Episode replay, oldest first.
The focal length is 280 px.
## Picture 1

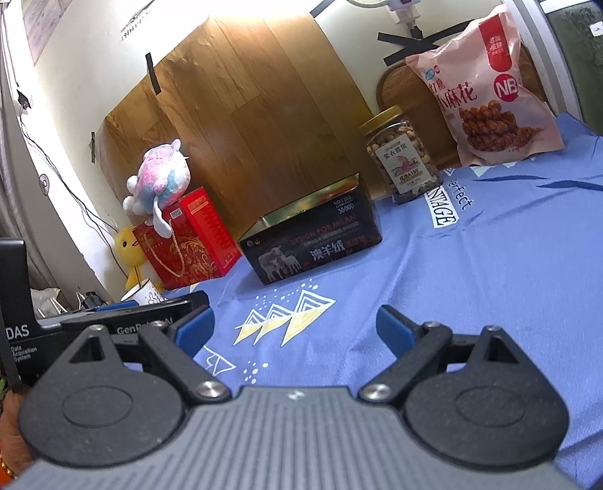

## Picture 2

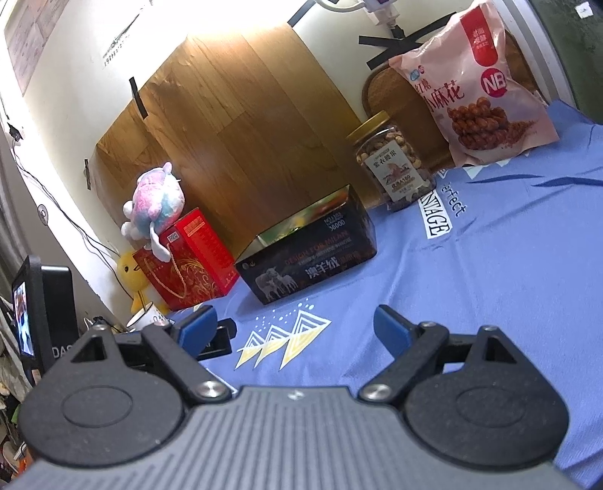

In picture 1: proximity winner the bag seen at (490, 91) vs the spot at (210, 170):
the bag seen at (490, 91)
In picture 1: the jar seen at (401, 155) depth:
0.43 m
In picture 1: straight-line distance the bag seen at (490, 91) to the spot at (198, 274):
0.69 m
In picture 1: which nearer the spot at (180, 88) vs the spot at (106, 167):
the spot at (180, 88)
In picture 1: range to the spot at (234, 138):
0.59 m
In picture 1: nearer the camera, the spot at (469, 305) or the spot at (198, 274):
the spot at (469, 305)
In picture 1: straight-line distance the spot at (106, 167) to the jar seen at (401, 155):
0.83 m
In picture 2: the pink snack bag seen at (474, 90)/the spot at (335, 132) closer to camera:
the pink snack bag seen at (474, 90)
